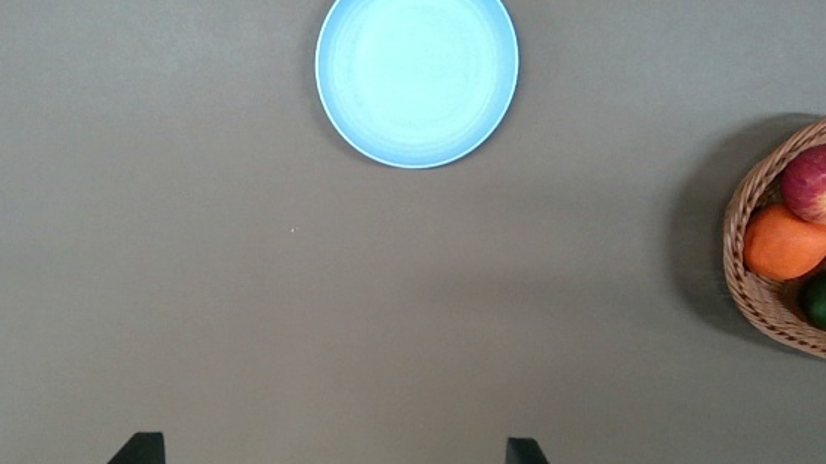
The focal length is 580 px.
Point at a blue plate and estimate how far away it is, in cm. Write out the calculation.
Location: (415, 54)
Edges: (316, 62), (518, 62)
Apparent size = 518 - 316 = 202 px
Physical size ≈ 19.8 cm
Distance = focal length * physical size / apparent size = 580 * 19.8 / 202 = 56.9 cm
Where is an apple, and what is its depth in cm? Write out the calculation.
Location: (811, 179)
Edges: (812, 147), (812, 220)
Apparent size = 220 - 147 = 73 px
Physical size ≈ 6.7 cm
Distance = focal length * physical size / apparent size = 580 * 6.7 / 73 = 53.2 cm
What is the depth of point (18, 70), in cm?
59.7
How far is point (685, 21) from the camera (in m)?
0.569
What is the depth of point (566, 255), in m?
0.633
